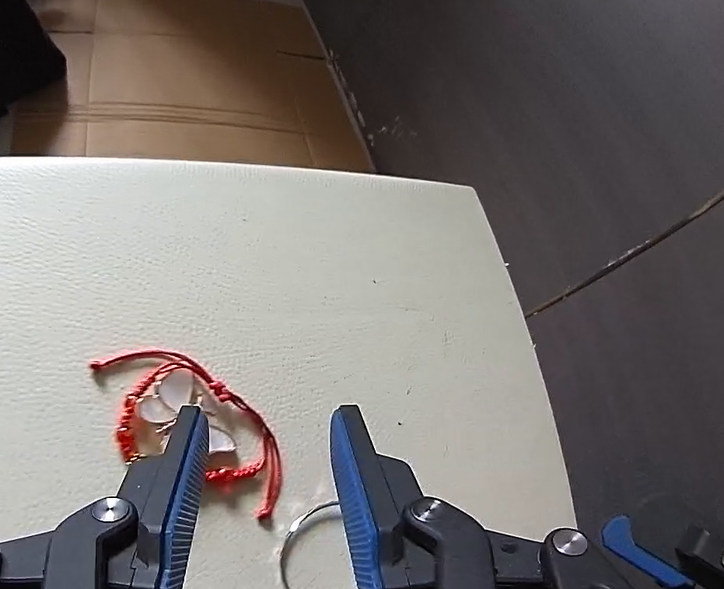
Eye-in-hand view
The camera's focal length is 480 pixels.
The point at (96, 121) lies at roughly 68.7 centimeters from the camera.
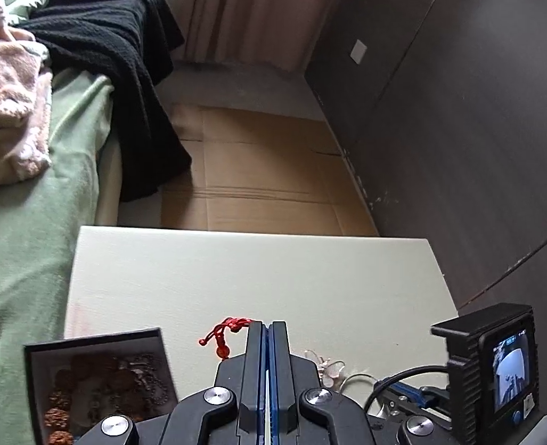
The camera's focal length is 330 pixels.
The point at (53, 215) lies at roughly 30.5 centimeters from the camera.
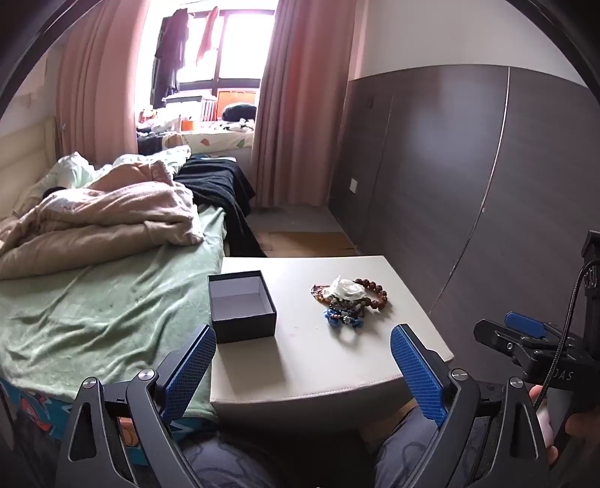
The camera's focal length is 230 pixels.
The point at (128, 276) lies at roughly 43.4 centimeters from the camera.
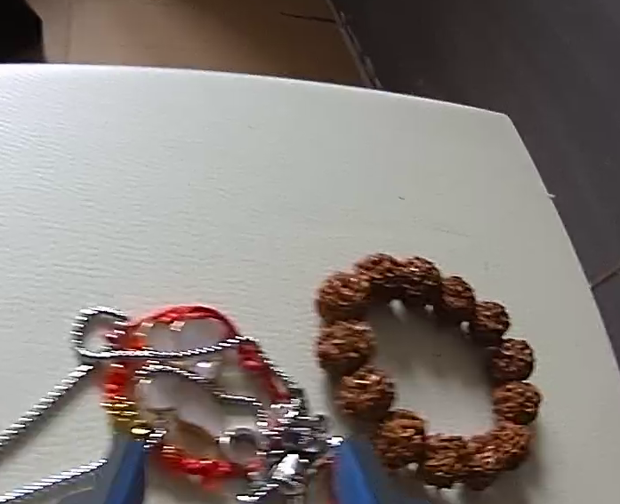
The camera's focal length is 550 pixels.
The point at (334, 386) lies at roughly 18.0 centimeters from the camera.
